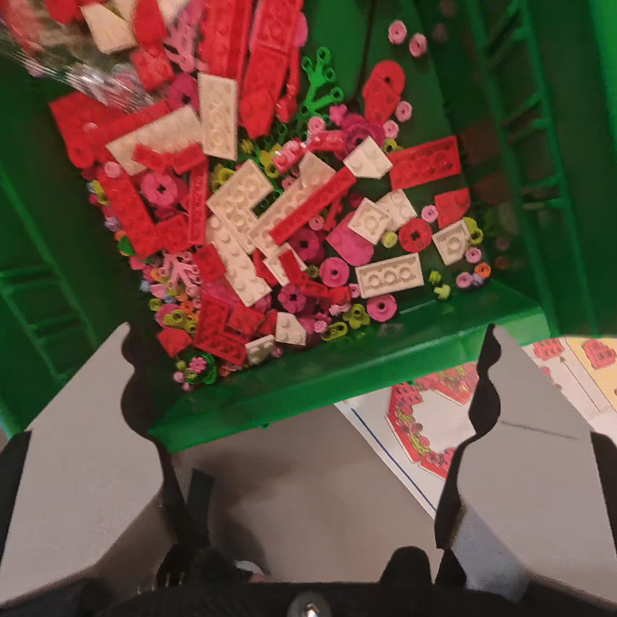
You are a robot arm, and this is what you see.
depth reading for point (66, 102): 20.8 cm
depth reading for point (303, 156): 19.0 cm
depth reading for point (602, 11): 8.8 cm
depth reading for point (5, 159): 18.0 cm
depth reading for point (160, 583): 20.8 cm
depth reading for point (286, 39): 18.3 cm
